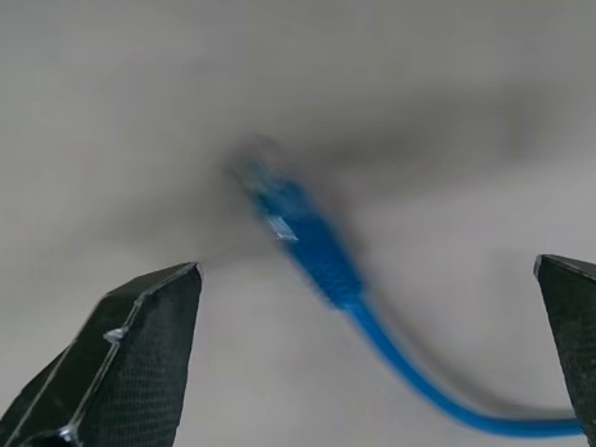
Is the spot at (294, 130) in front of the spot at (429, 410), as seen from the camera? yep
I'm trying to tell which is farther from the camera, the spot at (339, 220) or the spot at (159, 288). spot at (339, 220)
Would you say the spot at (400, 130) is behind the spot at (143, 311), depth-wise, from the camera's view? yep
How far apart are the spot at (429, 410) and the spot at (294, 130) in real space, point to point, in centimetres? 8.2
